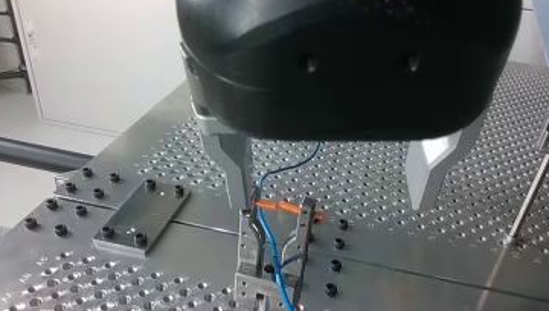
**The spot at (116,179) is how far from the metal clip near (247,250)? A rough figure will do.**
0.31 meters

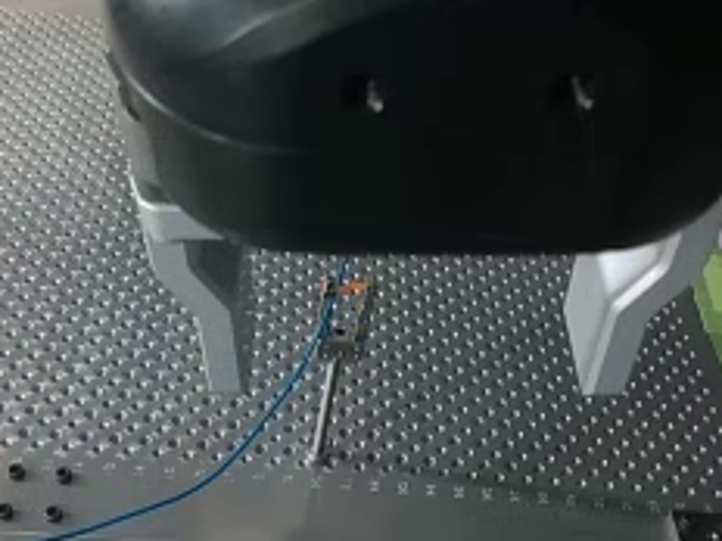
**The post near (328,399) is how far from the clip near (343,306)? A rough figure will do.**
0.08 meters

